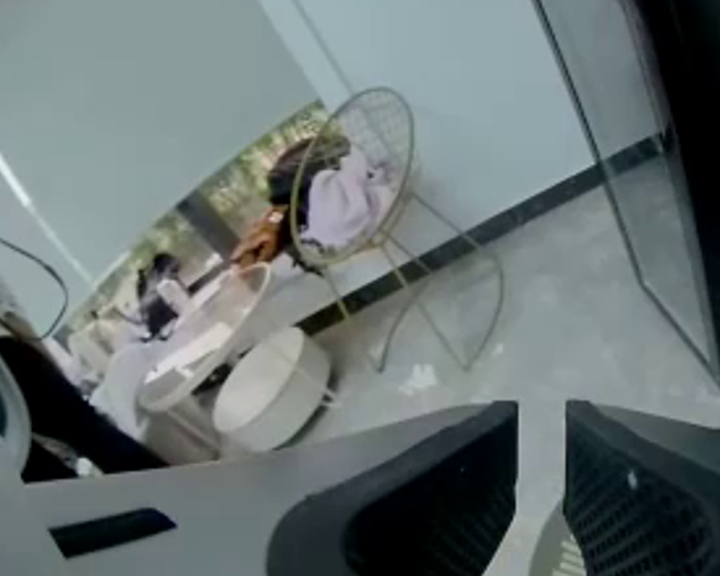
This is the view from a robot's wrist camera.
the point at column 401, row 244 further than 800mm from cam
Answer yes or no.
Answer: Yes.
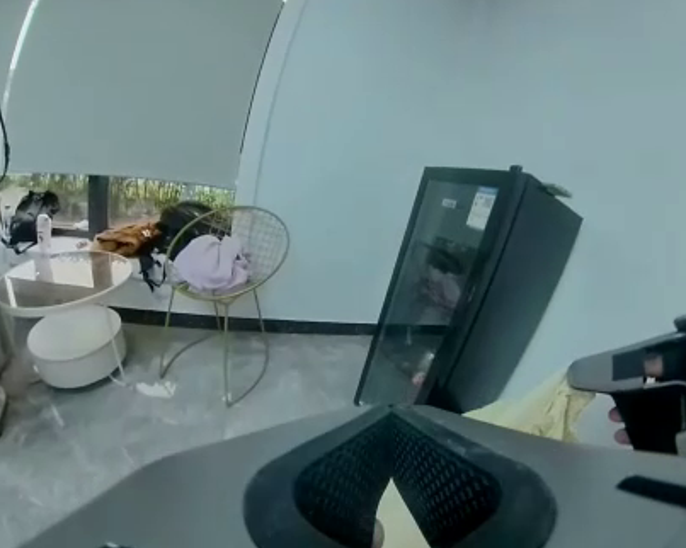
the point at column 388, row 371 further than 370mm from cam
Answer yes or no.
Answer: Yes.
